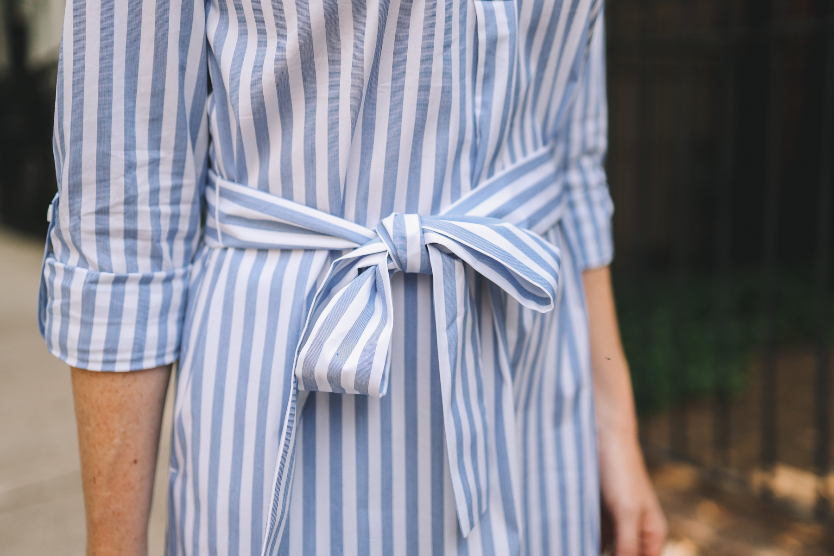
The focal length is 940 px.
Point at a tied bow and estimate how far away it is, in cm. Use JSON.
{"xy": [369, 323], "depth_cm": 71.2}
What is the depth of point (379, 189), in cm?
74.6
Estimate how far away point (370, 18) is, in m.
0.713
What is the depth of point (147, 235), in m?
0.740
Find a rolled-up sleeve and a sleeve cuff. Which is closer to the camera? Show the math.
Rolled-up sleeve: at (588, 164), depth ~ 94.0 cm
Sleeve cuff: at (112, 316), depth ~ 73.1 cm
Depths: 73.1 < 94.0
Closer: sleeve cuff
